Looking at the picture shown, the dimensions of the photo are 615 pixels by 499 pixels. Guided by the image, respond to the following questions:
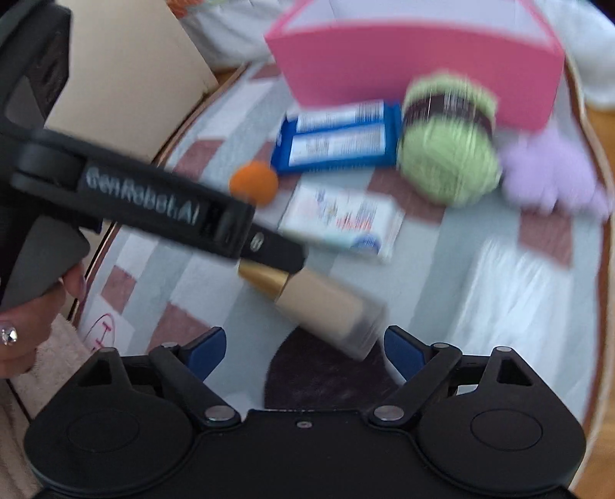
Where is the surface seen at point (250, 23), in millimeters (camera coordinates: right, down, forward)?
(-94, -417, 353)

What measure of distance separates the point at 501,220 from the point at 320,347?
0.563 ft

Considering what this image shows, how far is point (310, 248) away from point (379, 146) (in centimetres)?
10.7

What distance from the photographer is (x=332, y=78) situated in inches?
9.29

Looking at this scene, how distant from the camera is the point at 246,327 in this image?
0.22 meters

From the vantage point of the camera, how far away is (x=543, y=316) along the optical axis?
0.485ft

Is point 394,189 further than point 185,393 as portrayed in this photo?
Yes

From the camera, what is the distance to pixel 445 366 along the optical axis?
0.08 m

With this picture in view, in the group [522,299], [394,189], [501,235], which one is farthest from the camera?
[394,189]

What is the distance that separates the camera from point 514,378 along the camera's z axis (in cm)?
6.9

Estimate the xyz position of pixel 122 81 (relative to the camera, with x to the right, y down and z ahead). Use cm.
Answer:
(-26.2, -26.5, 28.3)

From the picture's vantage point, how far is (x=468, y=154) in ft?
0.49

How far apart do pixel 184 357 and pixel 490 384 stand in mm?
100

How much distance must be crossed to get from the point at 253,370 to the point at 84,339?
263 mm

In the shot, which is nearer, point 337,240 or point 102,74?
point 337,240

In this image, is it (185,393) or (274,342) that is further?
(274,342)

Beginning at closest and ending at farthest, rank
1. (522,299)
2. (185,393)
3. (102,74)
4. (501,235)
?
(185,393), (522,299), (501,235), (102,74)

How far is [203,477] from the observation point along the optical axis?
3.8cm

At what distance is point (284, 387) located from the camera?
19.1cm

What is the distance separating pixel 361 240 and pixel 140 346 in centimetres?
23.4

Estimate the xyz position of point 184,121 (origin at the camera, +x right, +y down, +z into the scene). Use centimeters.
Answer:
(-20.6, -24.6, 41.3)

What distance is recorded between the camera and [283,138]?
0.28m

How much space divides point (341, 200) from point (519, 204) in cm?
14.3
